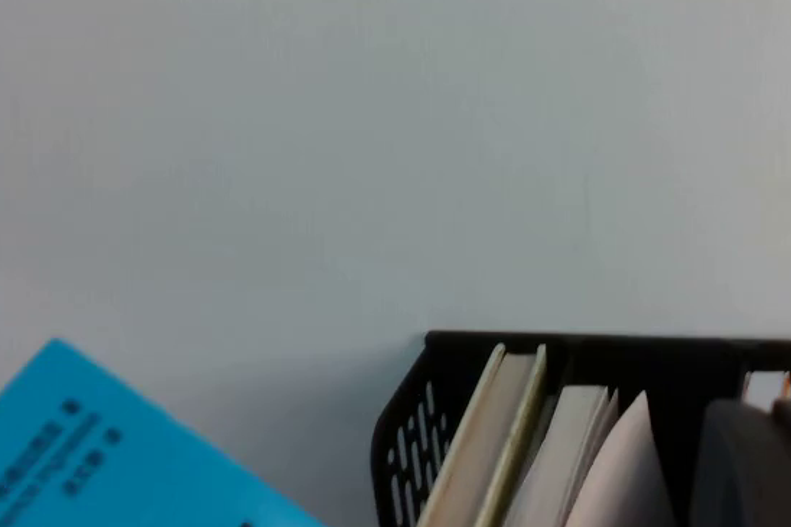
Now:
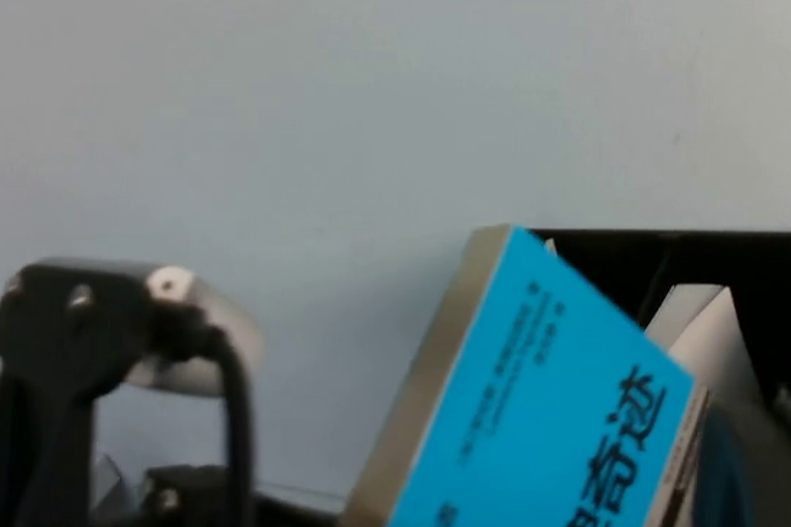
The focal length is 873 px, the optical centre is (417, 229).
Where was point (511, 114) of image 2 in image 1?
[414, 226]
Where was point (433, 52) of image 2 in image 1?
[338, 166]
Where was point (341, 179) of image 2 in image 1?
[247, 287]
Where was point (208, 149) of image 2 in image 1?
[112, 256]
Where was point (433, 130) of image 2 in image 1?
[339, 240]
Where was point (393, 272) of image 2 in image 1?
[300, 379]
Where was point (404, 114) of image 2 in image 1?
[311, 224]
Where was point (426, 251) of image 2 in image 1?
[333, 358]
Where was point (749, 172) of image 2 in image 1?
[637, 284]
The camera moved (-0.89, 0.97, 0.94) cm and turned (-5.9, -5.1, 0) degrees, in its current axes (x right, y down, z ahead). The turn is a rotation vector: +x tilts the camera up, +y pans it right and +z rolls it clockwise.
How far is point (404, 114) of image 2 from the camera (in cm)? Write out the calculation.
Match in image 1: (311, 224)
Lens distortion: small
Corrected for the turn = (311, 224) rotated by (5.9, 5.1, 0) degrees = (389, 134)
Disparity in y = 134 - 114 = 20 px
Pixels from centre = 134 - 229 = -95 px
Depth = (focal length × move down - pixels from centre × move ahead) / disparity = (873 × 0.97 - (-95) × 0.94) / 20 = (846.81 - (-89.3)) / 20 = 936.11 / 20 = 46.8 cm
